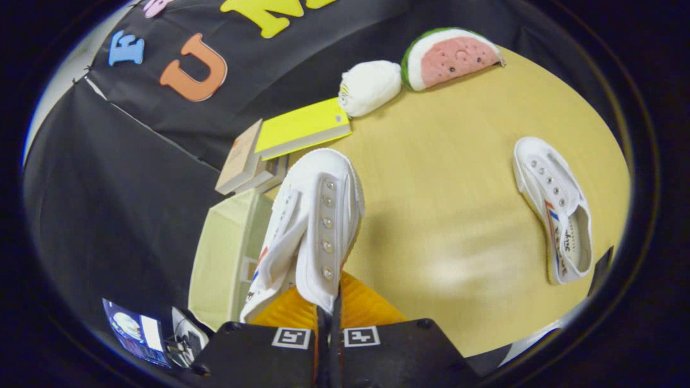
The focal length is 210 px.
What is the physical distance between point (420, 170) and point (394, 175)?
0.174 ft

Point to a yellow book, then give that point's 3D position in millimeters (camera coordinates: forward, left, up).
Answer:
(303, 127), at (524, 112, 208)

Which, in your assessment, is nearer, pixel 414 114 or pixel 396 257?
pixel 396 257

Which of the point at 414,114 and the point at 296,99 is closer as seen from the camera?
the point at 414,114

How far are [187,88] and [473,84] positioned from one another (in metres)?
1.04

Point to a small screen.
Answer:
(135, 332)

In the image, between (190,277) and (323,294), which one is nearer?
(323,294)

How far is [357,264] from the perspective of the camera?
1.080ft

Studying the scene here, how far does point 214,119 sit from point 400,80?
806 mm

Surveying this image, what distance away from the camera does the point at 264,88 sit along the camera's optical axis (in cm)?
65.8

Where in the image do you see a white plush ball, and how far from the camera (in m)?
[369,86], 0.430 m

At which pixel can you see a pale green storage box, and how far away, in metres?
[228,253], 0.393 metres

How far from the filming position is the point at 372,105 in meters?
0.47

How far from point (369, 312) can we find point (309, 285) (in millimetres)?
38

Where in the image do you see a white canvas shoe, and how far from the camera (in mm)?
[314, 224], 123 mm

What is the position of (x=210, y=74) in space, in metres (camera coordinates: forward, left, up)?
(0.546, 0.531, 0.551)

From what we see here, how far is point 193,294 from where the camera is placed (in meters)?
0.28

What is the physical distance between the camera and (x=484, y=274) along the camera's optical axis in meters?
0.20

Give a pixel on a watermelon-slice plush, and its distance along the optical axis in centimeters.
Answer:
(449, 57), 31.9 centimeters

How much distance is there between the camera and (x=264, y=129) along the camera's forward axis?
573 mm

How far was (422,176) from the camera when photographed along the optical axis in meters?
0.34

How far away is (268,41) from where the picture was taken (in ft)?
1.56

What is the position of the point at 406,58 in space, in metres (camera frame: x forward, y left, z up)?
(0.384, -0.163, 0.385)
